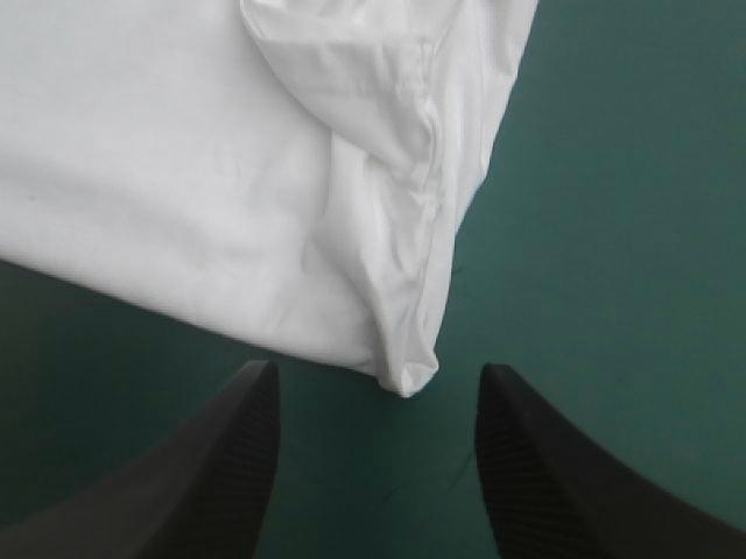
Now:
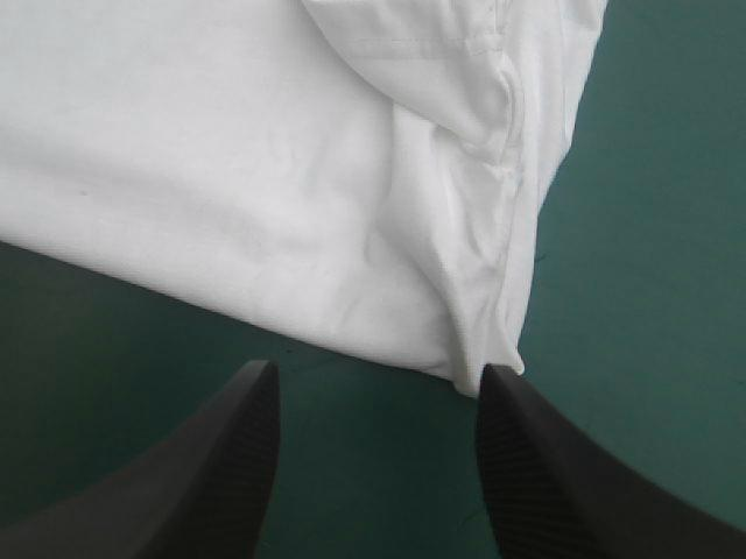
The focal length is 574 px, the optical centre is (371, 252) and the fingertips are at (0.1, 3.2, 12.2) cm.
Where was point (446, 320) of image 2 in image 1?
[371, 325]
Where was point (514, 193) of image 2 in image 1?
[433, 218]
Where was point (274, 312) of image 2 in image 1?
[215, 315]
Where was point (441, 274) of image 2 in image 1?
[368, 285]
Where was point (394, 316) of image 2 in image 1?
[326, 320]
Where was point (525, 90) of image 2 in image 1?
[446, 129]
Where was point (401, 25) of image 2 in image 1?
[340, 67]
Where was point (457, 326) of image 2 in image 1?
[381, 330]
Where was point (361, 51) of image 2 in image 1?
[304, 85]
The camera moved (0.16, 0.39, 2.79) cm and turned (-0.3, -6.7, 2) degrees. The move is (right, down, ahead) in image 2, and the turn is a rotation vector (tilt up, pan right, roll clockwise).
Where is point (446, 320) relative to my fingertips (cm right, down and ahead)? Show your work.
In image 1: (371, 325)
Lens distortion: small
Without the rotation = (371, 325) rotated by (0.3, 6.7, -2) degrees = (441, 321)
Parallax in x = 441 - 446 = -5 px, too small to triangulate
Estimated depth: about 21.7 cm
Right of the camera = (x - centre x) * depth / focal length = (446 - 371) * 21.7 / 574 = 2.8 cm
Down from the camera = (y - centre y) * depth / focal length = (320 - 252) * 21.7 / 574 = 2.6 cm
From the fingertips = (right, down, depth) - fingertips = (2.8, 2.6, 21.7) - (0.1, 3.2, 12.2) = (2.7, -0.6, 9.5) cm
If I closed now, would that point be between the fingertips? no
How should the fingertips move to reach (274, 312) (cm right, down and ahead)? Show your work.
In image 1: (215, 315)
Lens distortion: small, but there's too little parallax to triangulate reliably
Estimated depth: about 22.7 cm
Right of the camera = (x - centre x) * depth / focal length = (274 - 371) * 22.7 / 574 = -3.8 cm
Down from the camera = (y - centre y) * depth / focal length = (312 - 252) * 22.7 / 574 = 2.4 cm
From the fingertips = (right, down, depth) - fingertips = (-3.8, 2.4, 22.7) - (0.1, 3.2, 12.2) = (-3.9, -0.8, 10.5) cm
If I closed now, would that point be between the fingertips? no
